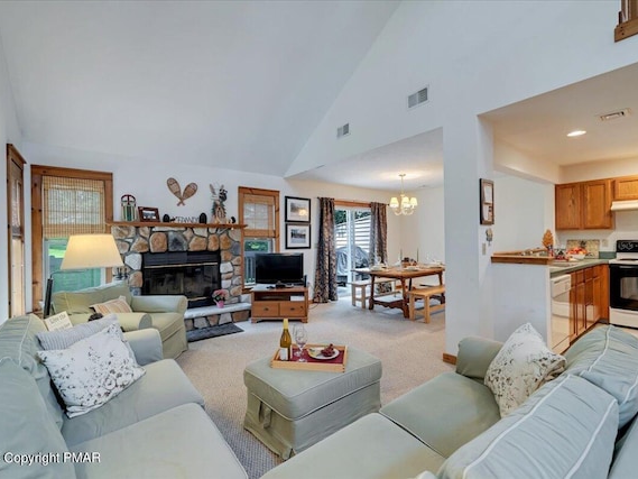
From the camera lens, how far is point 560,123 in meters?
3.26

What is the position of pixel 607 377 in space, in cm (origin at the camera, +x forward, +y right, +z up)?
(99, 90, -43)

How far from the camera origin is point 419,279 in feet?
25.2

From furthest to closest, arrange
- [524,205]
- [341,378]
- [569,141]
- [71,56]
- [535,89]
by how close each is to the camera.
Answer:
[524,205] → [569,141] → [71,56] → [535,89] → [341,378]

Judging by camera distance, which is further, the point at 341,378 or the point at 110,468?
the point at 341,378

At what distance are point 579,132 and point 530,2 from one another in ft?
5.42

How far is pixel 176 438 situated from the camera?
1.35 metres

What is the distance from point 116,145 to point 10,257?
1.96 meters

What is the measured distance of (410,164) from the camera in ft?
16.3

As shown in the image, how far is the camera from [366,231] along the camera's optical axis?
7.49 m

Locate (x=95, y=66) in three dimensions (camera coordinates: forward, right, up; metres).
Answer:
(3.30, -2.35, 1.82)

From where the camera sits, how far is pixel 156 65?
3455mm

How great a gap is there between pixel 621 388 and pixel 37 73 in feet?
16.2

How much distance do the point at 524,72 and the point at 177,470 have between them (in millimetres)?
3572

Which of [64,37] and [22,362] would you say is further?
[64,37]

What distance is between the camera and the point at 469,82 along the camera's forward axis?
10.1 feet

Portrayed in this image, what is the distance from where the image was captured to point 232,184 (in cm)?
540

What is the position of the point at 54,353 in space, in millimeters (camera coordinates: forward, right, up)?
(1594, -1346, -581)

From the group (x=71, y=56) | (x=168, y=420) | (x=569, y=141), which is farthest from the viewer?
(x=569, y=141)

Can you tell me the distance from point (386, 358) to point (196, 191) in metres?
3.75

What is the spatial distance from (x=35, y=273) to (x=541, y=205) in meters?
7.32

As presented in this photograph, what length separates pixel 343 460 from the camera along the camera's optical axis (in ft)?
4.03

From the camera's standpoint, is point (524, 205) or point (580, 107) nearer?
point (580, 107)
